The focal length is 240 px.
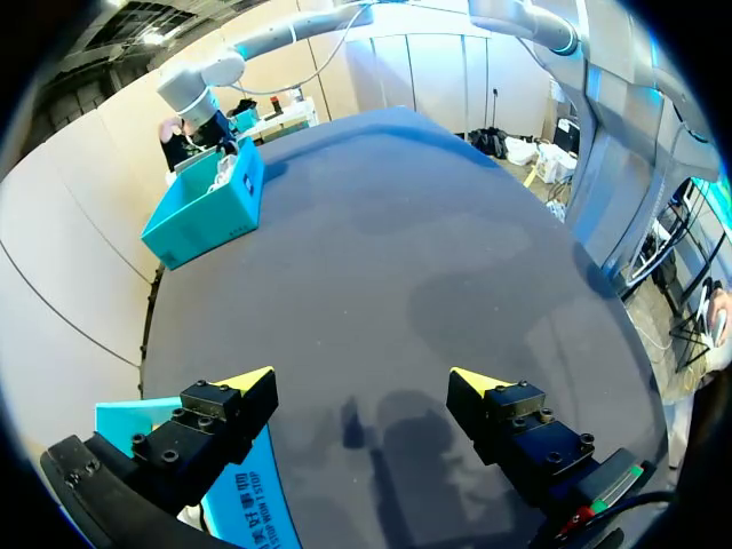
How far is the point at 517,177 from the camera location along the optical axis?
1.71 metres

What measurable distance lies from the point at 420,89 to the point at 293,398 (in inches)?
96.59

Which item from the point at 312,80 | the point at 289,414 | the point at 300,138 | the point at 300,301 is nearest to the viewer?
the point at 289,414

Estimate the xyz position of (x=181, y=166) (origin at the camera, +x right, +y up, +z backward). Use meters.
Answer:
(-1.108, 0.691, -1.035)

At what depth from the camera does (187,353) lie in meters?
0.36

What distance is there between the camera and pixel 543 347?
0.27 m

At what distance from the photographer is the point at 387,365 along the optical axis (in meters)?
0.30

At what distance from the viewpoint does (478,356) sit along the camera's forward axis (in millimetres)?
283

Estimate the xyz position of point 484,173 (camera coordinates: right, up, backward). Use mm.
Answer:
(302, 268, -511)

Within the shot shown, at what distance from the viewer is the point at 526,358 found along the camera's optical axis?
0.26 m

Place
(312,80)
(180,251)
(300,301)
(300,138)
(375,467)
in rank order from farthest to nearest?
(312,80), (300,138), (180,251), (300,301), (375,467)

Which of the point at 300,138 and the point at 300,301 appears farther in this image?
the point at 300,138

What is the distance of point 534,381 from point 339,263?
36.0cm

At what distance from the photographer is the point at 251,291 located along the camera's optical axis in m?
0.41

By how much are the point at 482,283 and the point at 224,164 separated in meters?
0.68

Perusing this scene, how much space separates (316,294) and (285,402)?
175mm

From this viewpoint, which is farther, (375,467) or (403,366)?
(403,366)

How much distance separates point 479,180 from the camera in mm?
496

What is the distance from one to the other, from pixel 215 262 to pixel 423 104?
2.29 metres

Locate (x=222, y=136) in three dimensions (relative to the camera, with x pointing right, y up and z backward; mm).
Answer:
(-395, 401, -503)

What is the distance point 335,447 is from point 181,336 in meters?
0.38

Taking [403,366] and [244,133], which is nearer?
[403,366]

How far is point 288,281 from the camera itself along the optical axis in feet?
1.35
